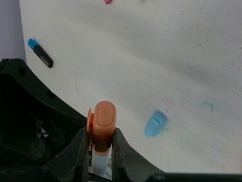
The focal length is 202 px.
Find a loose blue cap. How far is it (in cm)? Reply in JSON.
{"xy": [156, 123], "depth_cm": 31.4}
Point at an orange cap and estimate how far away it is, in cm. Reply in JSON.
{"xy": [103, 117], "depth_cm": 12.9}
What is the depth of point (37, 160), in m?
0.149
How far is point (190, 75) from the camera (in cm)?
26.6
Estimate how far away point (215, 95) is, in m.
0.250
